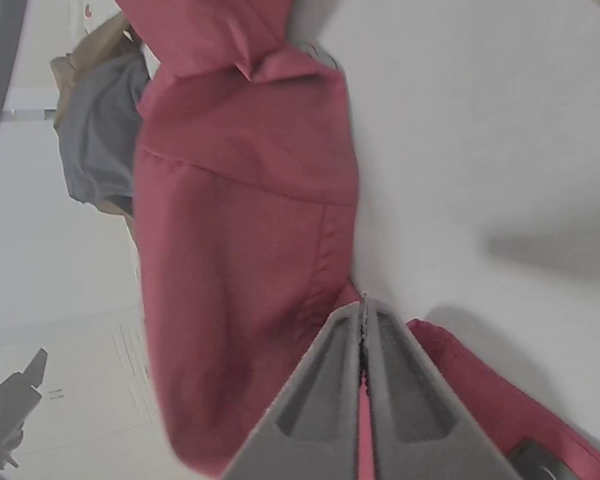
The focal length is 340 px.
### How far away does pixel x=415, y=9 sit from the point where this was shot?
9.6cm

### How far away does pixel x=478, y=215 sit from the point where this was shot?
10.2cm

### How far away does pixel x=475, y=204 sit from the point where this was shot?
10.1cm

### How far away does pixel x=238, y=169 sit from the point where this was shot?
13.4cm

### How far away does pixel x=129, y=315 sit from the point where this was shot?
268.6cm

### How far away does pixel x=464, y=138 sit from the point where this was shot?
9.7cm

